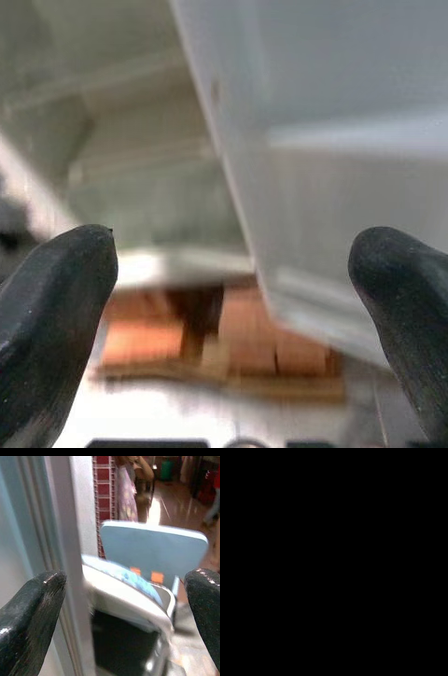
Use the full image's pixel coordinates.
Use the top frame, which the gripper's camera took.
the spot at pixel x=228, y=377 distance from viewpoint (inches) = 33
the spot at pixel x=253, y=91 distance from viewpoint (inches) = 16
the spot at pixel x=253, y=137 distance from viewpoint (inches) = 16
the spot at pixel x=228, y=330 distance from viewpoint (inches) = 30
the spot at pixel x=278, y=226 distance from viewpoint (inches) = 19
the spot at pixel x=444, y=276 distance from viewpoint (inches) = 3
